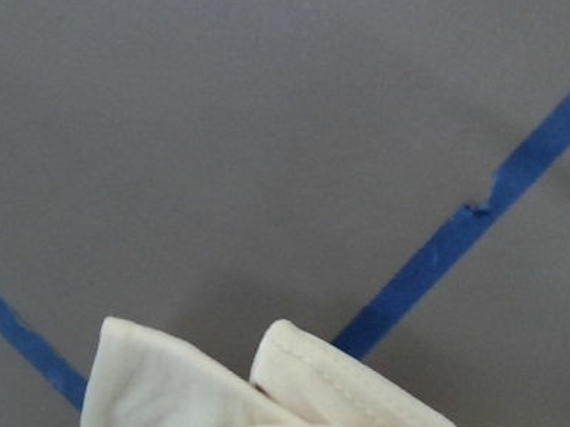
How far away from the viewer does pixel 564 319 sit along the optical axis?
191mm

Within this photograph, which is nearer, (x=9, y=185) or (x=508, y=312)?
(x=508, y=312)

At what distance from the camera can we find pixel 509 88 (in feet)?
0.629

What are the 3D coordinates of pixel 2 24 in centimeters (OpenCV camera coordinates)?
(-9.4, -6.3, 22.0)

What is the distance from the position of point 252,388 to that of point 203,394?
14mm

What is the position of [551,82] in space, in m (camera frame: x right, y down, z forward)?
(0.071, -0.035, 0.190)

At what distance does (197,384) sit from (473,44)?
0.400 ft

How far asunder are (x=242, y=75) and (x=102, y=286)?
0.264 feet

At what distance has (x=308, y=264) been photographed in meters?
0.202

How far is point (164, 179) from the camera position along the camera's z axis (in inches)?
8.29

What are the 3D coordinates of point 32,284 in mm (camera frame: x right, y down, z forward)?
(-84, 24, 219)

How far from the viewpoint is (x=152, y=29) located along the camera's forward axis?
0.211 metres

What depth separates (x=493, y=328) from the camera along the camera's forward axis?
194 mm

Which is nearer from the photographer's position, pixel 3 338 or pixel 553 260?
pixel 553 260

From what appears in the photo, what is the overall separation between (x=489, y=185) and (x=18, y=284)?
0.498 feet

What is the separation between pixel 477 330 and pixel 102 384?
0.109 metres

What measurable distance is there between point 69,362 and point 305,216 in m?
0.092

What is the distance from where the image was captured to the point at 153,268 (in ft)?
0.693

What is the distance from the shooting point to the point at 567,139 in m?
0.189

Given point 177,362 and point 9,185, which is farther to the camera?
point 9,185

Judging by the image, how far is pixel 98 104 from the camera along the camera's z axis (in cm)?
21.4
